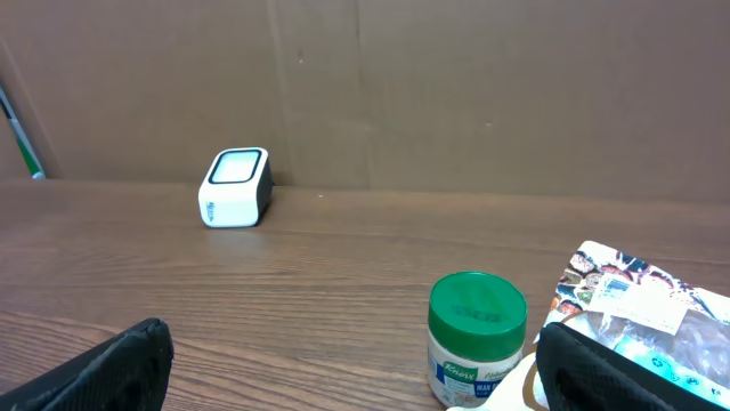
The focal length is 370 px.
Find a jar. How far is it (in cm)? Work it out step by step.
Location: (477, 304)
Edge pixels: (428, 337), (522, 342)
Span in pixels = sqrt((522 - 428)**2 + (342 - 337)**2) = 94 px
Real span ~ 6.0 cm
Depth = focal length * real span / span in pixels = 370 * 6.0 / 94 = 23.6 cm
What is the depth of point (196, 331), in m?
0.363
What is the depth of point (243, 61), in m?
0.622
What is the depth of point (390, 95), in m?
0.581
